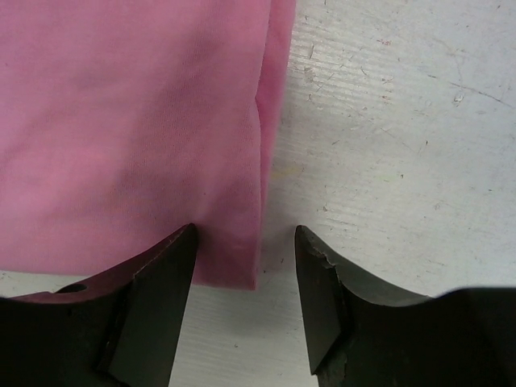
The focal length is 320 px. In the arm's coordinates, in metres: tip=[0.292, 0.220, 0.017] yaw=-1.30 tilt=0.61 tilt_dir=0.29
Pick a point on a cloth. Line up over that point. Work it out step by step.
Cloth: at (140, 105)
Going straight down, the gripper lands at: (244, 233)
Gap right in the image: about -0.043 m
Gap up in the image: about 0.059 m
Image right, in the arm's axes = (cos(yaw), sin(yaw)) = (cos(-1.30), sin(-1.30)) = (0.267, -0.964)
Image up, in the arm's axes = (-sin(yaw), cos(yaw)) = (0.964, 0.267)
Move = gap right * image right + gap up * image up = -0.043 * (0.267, -0.964) + 0.059 * (0.964, 0.267) = (0.045, 0.057) m
Goal = tip + move = (0.292, 0.220) + (0.045, 0.057) = (0.337, 0.277) m
Distance to move = sqrt(0.045^2 + 0.057^2) = 0.073 m
Already lined up (within 0.02 m)? 0.073 >= 0.02, so no
